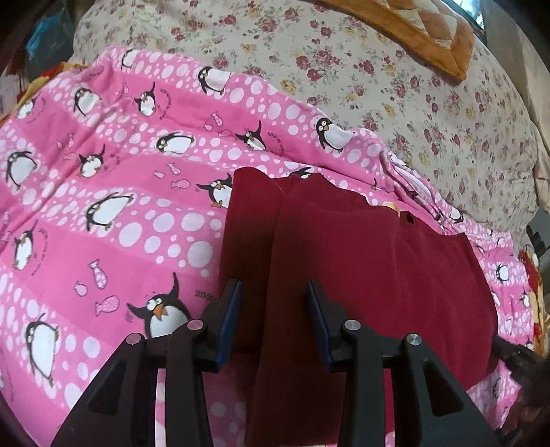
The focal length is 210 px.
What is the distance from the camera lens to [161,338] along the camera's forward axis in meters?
0.07

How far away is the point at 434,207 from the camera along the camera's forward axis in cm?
30.5

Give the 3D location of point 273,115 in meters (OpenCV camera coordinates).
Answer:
(-0.002, -0.157, 0.257)

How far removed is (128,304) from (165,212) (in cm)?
8.7

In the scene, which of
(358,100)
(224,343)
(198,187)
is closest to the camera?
(224,343)

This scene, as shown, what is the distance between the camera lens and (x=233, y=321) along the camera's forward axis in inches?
3.57

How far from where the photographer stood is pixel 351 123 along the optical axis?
279 mm

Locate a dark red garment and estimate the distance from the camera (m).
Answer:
(371, 261), 0.144 m

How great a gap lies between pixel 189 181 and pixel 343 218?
158 mm

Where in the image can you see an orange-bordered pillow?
(422, 31)

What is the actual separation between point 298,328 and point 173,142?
27.3 cm

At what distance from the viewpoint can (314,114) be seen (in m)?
0.25

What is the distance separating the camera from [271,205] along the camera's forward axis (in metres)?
0.17

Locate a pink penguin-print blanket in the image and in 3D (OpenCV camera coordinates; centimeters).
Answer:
[113, 206], at (-14.9, -2.3, 15.4)

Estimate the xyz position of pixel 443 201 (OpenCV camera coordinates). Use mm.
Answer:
(317, -55, 301)

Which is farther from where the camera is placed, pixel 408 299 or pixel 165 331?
pixel 408 299

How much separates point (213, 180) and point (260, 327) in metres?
0.16

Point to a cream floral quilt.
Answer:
(395,86)

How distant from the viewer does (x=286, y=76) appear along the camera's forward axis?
26.1 cm

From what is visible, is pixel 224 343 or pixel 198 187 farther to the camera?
pixel 198 187

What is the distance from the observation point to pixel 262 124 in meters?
0.27
